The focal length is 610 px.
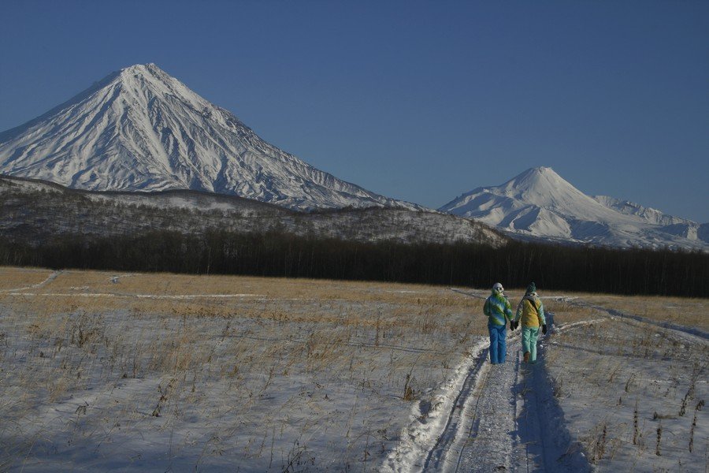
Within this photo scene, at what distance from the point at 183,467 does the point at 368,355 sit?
9224 mm

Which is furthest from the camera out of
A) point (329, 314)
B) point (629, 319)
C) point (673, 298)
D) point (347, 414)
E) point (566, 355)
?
point (673, 298)

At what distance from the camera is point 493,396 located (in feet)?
40.0

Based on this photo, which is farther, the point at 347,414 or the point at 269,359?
the point at 269,359

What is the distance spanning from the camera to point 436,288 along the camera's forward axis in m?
75.8

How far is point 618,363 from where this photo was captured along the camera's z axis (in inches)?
674

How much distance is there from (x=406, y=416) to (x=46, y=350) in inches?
373

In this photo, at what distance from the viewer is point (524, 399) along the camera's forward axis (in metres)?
12.2

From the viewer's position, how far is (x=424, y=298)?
154ft

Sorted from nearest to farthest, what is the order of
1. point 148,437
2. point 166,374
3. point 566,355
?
point 148,437 → point 166,374 → point 566,355

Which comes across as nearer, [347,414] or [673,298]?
[347,414]

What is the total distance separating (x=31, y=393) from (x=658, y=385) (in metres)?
12.9

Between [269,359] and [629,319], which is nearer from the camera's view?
[269,359]

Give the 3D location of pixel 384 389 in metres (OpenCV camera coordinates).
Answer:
(0.61, 3.08, 12.24)

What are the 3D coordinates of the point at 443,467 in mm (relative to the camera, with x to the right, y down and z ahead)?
(1155, 2986, 7867)

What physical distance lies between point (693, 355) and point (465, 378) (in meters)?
10.2

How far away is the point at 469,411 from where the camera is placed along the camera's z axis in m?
10.9

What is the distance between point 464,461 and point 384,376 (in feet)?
18.0

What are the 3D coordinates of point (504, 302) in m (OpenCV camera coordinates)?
(4.17, 1.83, 16.91)

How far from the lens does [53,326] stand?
746 inches

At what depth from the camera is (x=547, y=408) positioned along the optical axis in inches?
449

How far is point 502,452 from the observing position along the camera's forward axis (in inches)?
339

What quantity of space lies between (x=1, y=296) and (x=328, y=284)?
44.3 metres
